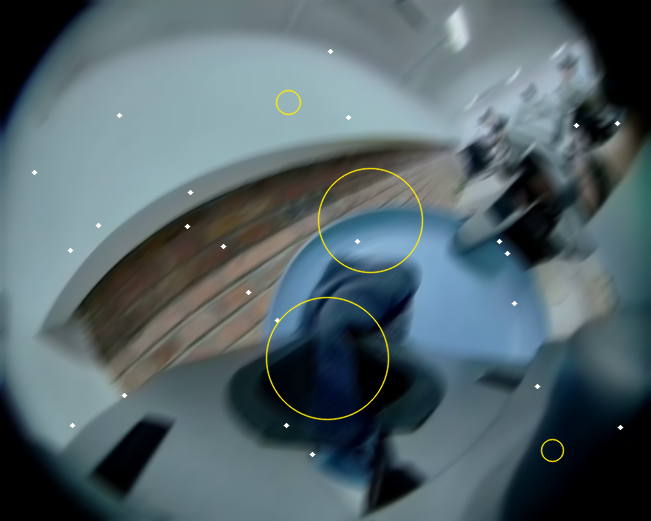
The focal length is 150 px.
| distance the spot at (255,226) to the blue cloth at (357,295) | 15 inches. |
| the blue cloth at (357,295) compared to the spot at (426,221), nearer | The blue cloth at (357,295). |
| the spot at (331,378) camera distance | 3 inches. |
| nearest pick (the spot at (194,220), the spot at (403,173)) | The spot at (194,220). |
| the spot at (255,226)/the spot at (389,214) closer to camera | The spot at (389,214). |
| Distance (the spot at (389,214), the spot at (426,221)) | 2 inches. |
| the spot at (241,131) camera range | 10 inches. |
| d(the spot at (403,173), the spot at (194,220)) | 41 inches. |
